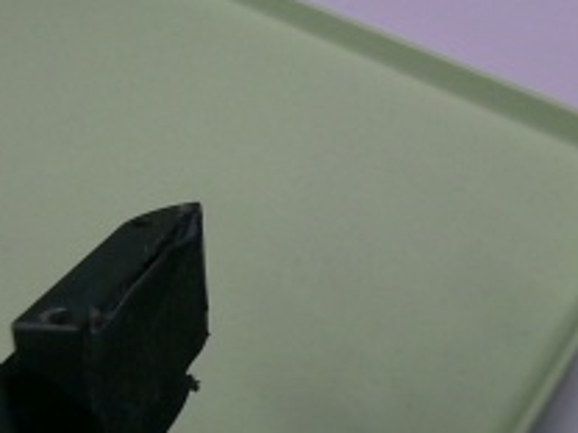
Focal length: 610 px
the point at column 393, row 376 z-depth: 165 mm
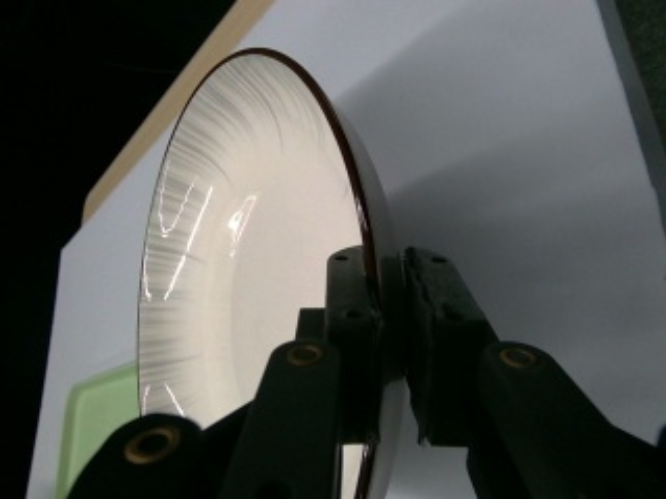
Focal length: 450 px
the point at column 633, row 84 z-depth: 142 mm
